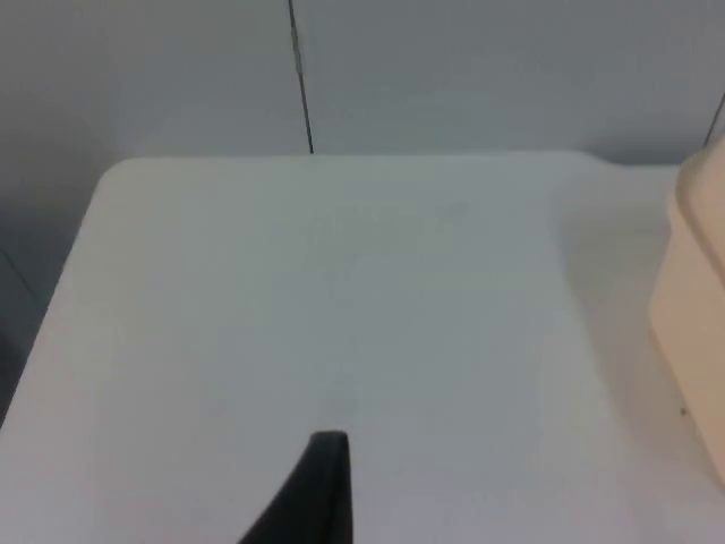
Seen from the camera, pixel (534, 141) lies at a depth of 714 millimetres.
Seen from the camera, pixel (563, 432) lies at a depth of 505 millimetres.
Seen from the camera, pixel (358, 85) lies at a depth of 665 millimetres.
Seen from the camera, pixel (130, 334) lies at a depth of 579 millimetres.
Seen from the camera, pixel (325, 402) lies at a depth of 528 millimetres.
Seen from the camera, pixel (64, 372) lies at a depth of 556 millimetres.
